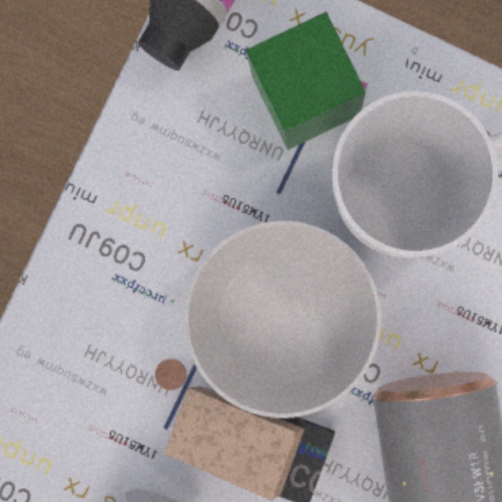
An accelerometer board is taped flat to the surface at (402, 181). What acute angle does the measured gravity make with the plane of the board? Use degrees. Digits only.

90

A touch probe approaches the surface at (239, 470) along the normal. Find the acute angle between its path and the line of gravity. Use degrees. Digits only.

13

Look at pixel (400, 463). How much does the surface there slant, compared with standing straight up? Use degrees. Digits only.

39

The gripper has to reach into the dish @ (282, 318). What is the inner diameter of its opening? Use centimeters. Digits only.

11.0

